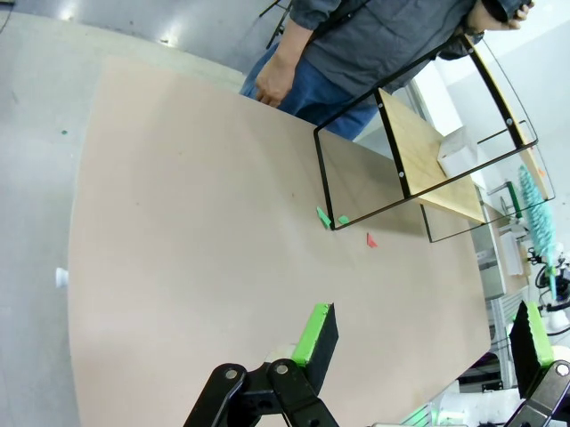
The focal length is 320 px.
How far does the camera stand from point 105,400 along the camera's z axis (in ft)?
0.795

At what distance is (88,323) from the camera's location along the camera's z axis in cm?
26.2

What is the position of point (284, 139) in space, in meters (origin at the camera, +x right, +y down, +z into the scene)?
(-0.013, -0.173, 0.594)

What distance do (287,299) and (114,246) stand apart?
26.0 centimetres

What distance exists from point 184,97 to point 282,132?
0.206 metres

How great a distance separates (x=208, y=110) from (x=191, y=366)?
0.385 m

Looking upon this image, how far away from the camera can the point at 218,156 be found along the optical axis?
18.69 inches

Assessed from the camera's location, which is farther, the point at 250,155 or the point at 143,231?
the point at 250,155

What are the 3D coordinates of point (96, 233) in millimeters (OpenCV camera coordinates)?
(-209, 4, 302)

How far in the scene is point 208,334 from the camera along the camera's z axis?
14.47 inches

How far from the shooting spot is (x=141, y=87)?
40.7 centimetres

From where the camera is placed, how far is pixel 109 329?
278mm

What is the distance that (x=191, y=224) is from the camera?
40.9cm

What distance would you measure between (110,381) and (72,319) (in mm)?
70

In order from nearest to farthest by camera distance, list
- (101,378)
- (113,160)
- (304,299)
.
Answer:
(101,378)
(113,160)
(304,299)

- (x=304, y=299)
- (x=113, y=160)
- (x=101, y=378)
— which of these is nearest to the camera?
(x=101, y=378)

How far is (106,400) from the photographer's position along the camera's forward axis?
0.243 metres

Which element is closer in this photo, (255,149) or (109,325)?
(109,325)

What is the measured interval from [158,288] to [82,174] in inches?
6.24

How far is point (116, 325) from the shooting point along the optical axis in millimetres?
285

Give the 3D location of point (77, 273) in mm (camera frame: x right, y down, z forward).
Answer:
(-214, 44, 271)

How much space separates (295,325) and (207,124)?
0.340 metres

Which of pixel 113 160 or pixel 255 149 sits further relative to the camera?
pixel 255 149
